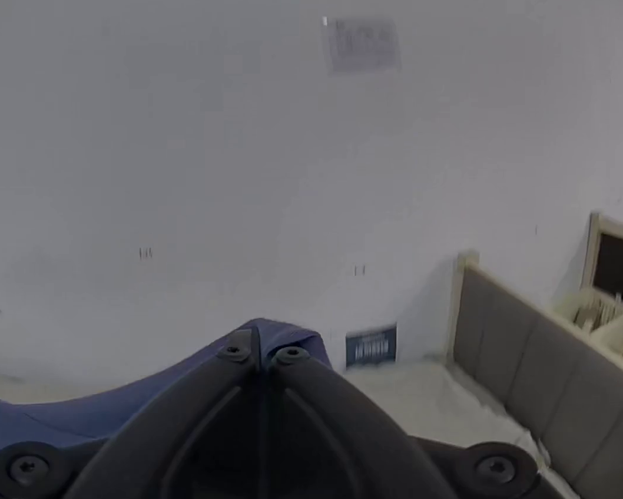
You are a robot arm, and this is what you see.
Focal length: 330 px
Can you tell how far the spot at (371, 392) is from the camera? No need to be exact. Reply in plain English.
37 inches, roughly.
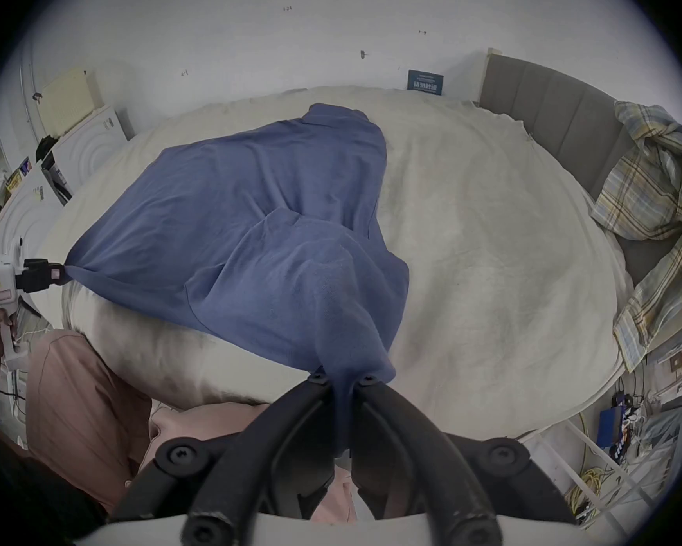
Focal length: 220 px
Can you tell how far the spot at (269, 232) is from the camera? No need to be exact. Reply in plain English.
9 inches, roughly.
